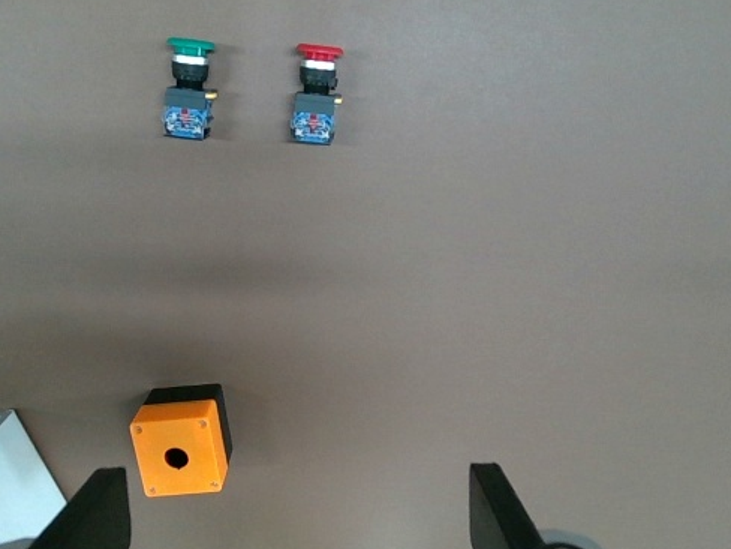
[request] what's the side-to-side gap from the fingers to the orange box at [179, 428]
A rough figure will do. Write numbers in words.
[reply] Thirteen centimetres to the left
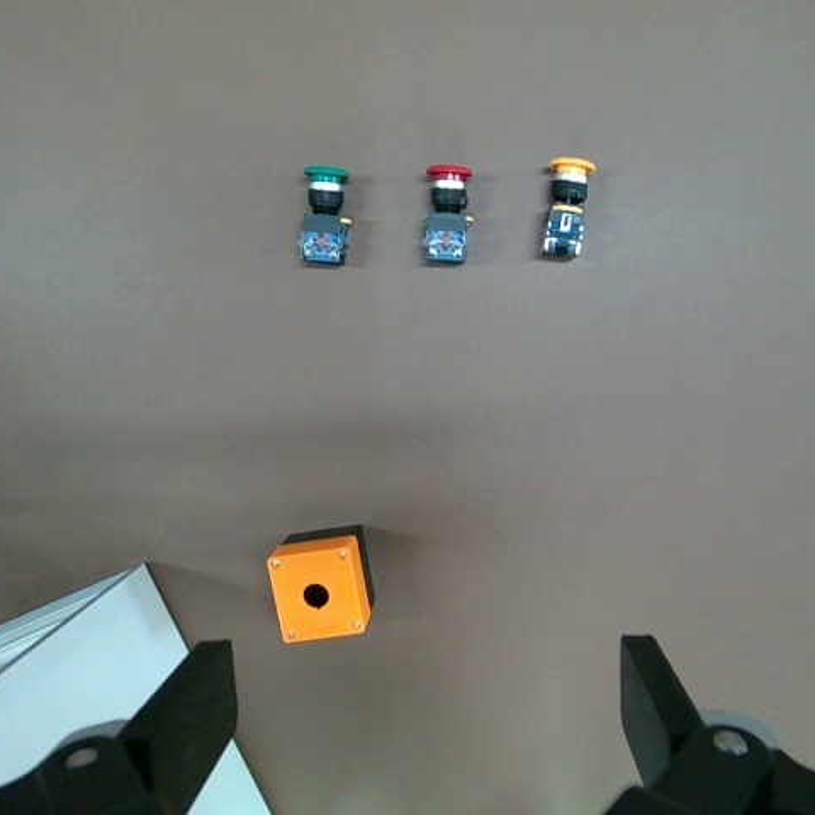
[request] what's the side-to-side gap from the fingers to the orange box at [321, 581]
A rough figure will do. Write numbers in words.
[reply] Eleven centimetres to the left
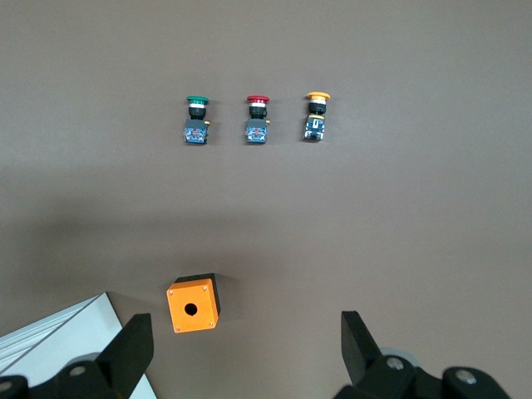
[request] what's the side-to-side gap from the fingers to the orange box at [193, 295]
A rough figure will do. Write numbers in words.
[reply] Eleven centimetres to the left
